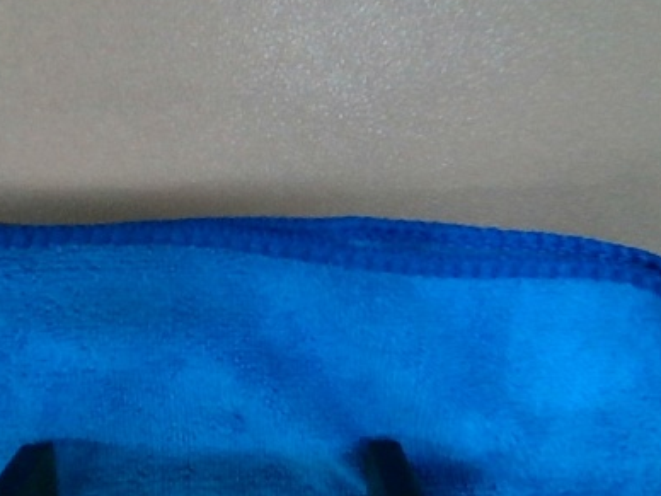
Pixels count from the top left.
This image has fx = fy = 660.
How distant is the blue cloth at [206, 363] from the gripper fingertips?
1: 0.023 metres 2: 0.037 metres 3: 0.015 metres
2
